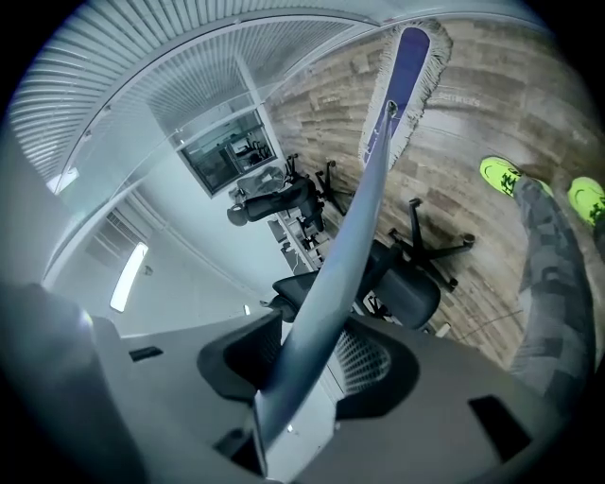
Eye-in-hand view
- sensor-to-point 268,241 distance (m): 4.15
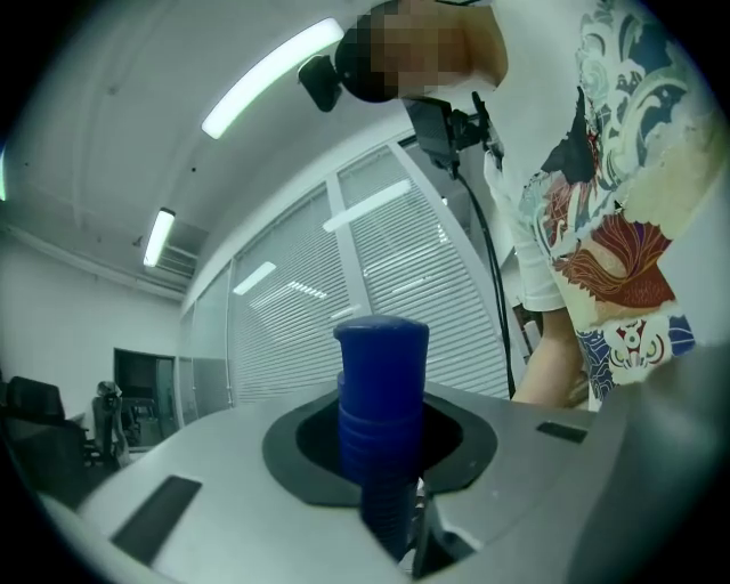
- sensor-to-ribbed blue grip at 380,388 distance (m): 0.06
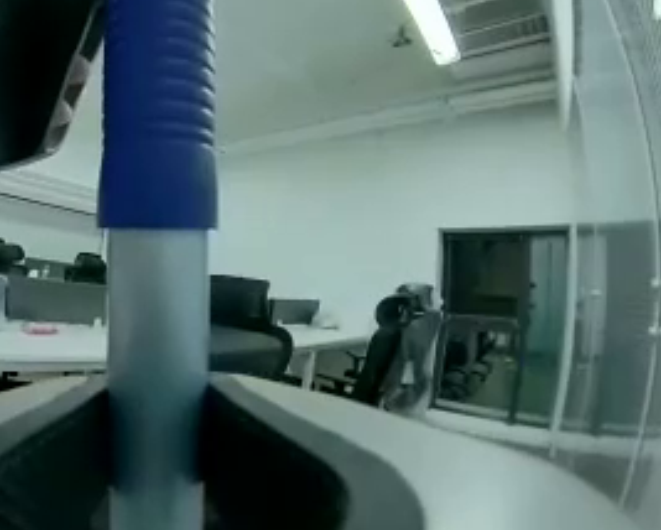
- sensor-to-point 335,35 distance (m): 3.46
